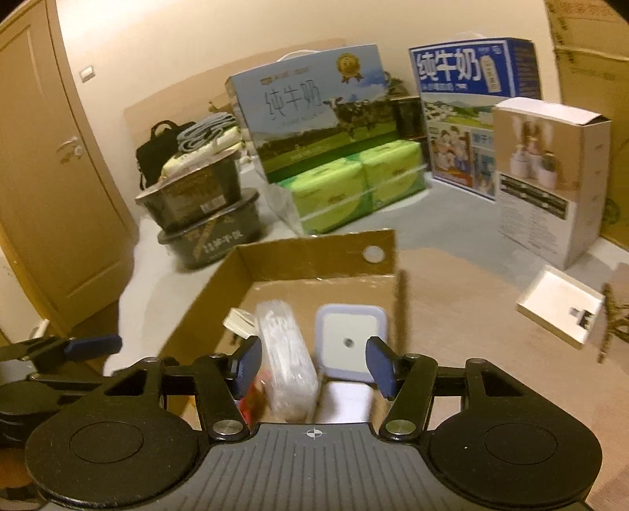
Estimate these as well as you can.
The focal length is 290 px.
Find the distance between the surface at (x=436, y=462) and the camera. [cm] A rough figure will do.
=> roughly 4 cm
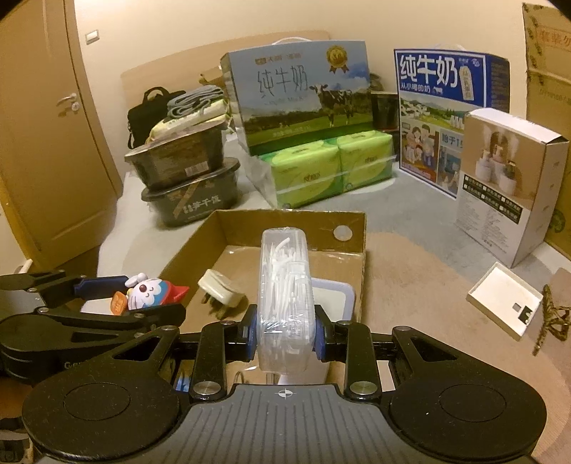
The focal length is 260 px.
Find the distance between the surface at (x=436, y=78) and the camera. [cm] A rough figure will do.
=> roughly 34 cm
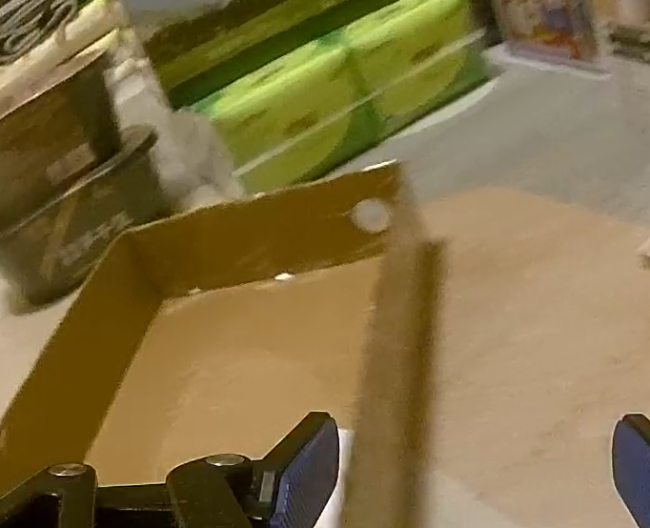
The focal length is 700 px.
Find the distance between the surface at (x=280, y=106) and the camera. [cm] A rough figure will do.
=> roughly 56 cm
